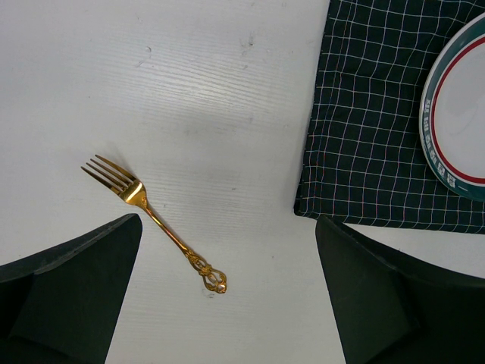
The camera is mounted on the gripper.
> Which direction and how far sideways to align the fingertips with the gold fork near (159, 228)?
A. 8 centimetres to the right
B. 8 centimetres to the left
B
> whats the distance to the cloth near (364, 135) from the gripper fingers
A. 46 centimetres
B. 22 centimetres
B
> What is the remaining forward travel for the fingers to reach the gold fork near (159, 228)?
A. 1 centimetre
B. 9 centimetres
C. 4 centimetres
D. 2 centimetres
B
